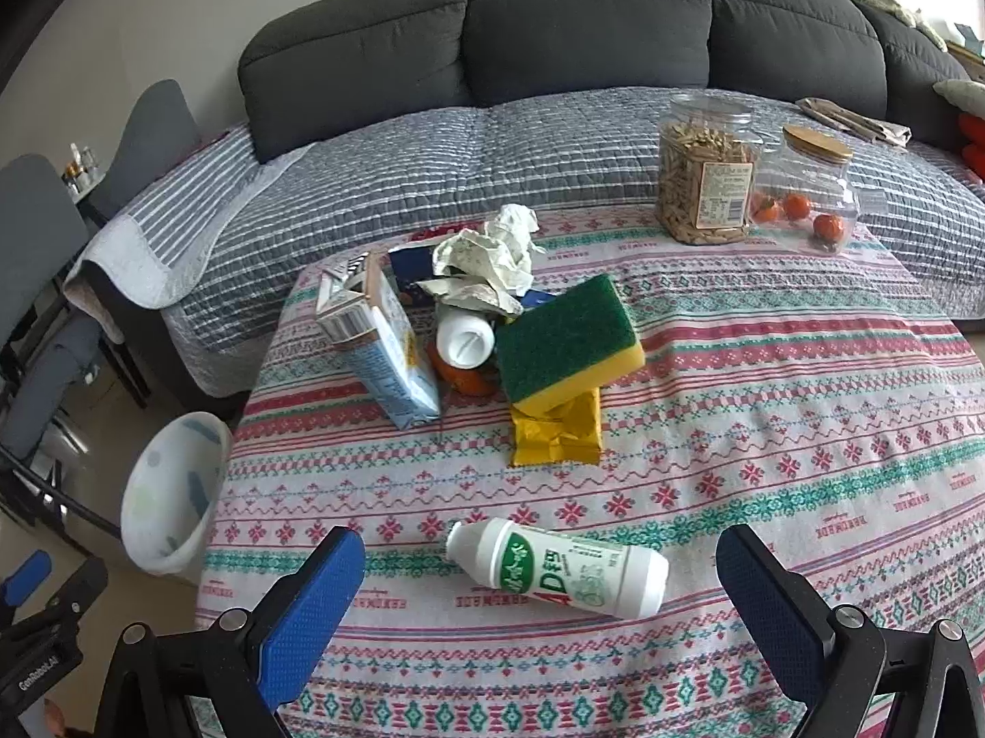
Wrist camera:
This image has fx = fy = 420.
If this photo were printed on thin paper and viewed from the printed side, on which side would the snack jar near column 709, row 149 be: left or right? right
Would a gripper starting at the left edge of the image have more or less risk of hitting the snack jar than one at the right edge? less
